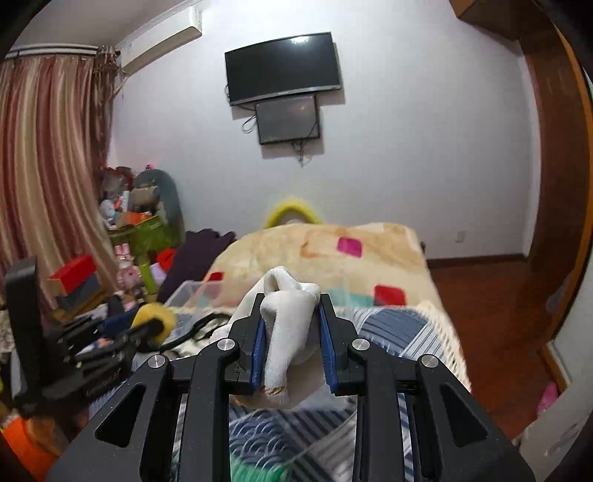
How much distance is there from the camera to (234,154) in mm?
1485

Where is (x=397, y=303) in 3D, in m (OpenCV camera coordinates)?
(0.255, 0.136, 0.489)

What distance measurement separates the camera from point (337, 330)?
0.089 metres

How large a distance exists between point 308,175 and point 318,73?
69.2 centimetres

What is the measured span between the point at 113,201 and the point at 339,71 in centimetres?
198.7

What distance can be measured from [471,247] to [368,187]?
3.344ft

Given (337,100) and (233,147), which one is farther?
(233,147)

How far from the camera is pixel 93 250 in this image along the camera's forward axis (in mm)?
1298

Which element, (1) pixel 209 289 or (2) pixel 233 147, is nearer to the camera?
(1) pixel 209 289

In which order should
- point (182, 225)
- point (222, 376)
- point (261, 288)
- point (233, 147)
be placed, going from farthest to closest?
point (182, 225) > point (233, 147) > point (261, 288) > point (222, 376)

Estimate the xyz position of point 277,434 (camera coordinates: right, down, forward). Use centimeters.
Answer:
(-1.3, 18.8, 17.1)

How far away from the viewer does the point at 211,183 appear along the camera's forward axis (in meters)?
1.600

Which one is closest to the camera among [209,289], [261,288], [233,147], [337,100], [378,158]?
[261,288]

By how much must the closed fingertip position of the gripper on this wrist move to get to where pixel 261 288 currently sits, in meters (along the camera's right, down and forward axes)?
(-0.017, -0.013, -0.004)

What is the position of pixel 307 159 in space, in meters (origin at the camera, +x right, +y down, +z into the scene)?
(0.110, -0.562, 1.419)

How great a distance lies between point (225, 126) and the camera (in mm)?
1404

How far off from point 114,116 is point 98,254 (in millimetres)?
1336

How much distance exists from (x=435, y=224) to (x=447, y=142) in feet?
1.965

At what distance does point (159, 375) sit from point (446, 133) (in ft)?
5.698

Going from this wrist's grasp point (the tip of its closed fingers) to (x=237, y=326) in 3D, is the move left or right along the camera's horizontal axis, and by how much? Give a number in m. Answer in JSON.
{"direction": "left", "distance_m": 0.024}

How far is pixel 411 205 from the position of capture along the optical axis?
140.6 cm

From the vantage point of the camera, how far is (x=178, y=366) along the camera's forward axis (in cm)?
6.7

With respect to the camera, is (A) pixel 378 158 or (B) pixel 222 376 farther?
(A) pixel 378 158

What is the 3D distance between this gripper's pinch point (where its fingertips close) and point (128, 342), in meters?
0.142

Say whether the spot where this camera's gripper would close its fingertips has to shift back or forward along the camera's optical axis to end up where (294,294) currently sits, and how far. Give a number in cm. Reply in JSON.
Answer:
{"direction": "back", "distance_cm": 2.4}

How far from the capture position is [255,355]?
0.077m

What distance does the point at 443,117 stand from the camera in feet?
3.604
